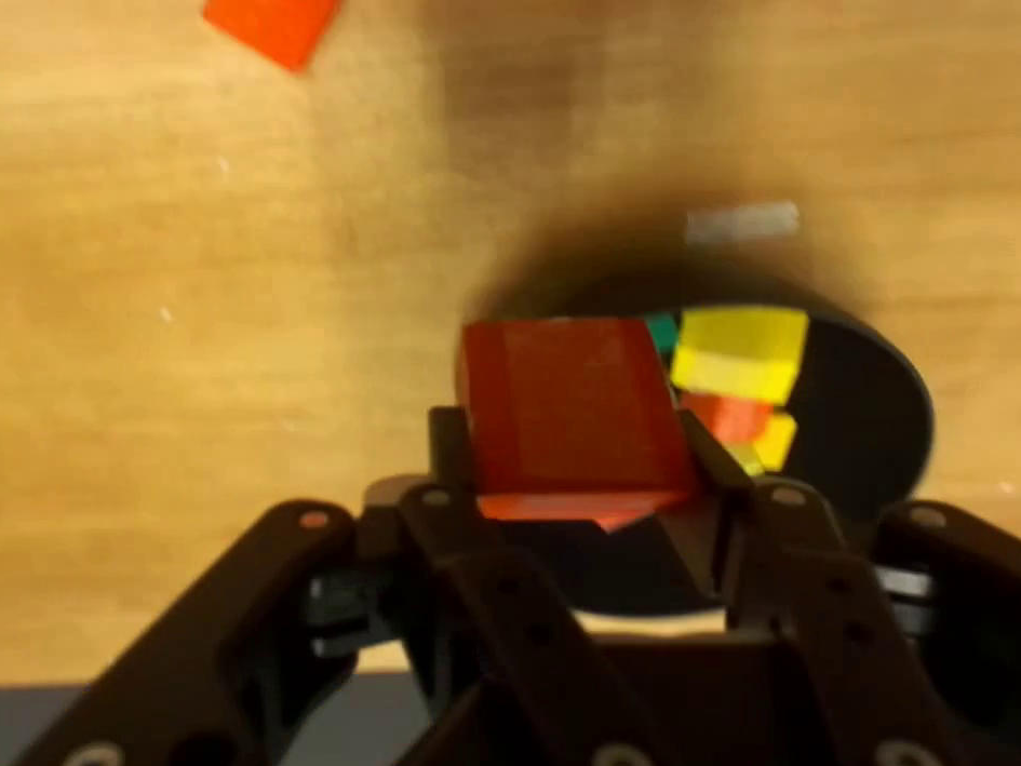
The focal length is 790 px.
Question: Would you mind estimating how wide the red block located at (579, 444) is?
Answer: Around 4 centimetres.

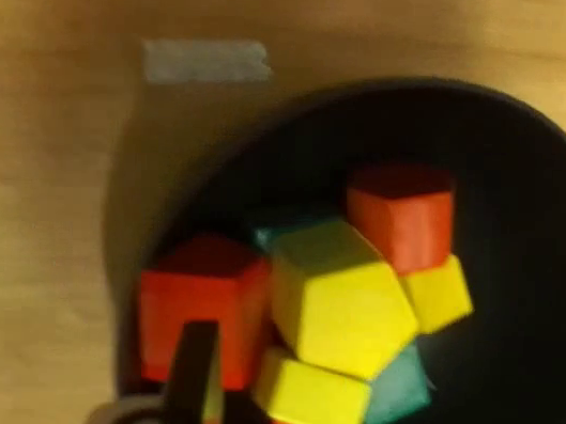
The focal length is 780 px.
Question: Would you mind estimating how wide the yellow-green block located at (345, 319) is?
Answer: Around 4 centimetres.

